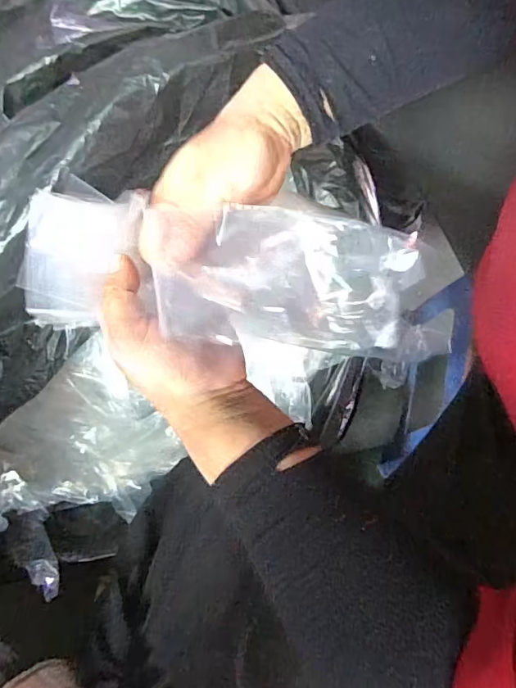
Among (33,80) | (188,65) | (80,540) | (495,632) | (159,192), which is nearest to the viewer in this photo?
(495,632)

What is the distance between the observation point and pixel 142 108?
0.520 m

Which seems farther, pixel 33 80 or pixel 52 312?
pixel 33 80

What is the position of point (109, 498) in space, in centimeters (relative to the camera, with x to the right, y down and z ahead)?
(-22.6, 23.5, 74.5)

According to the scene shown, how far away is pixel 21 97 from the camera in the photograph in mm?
595

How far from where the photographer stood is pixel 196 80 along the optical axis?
52.3cm

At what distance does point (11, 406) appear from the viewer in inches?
24.93

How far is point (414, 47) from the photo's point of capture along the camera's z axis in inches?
11.89

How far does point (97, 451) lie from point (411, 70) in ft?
1.988

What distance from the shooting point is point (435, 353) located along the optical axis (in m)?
0.433

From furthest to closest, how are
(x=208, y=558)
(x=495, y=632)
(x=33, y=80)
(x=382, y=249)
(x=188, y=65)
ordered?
(x=33, y=80) → (x=188, y=65) → (x=208, y=558) → (x=382, y=249) → (x=495, y=632)

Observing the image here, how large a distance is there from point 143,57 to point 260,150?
301mm

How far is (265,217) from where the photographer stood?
27.0 cm

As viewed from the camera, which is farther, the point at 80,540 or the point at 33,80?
the point at 80,540

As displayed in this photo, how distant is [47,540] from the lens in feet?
2.269

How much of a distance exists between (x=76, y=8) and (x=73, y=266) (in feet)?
1.581

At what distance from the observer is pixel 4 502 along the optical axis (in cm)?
70.0

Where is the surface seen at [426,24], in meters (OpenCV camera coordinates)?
(0.102, -0.194, 0.297)

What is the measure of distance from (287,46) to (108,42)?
0.403 m

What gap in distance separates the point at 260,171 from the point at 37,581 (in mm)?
610

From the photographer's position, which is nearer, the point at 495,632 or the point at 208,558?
the point at 495,632

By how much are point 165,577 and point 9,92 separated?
57.7 centimetres

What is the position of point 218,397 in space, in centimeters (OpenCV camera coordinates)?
(-2.4, 3.2, 29.6)
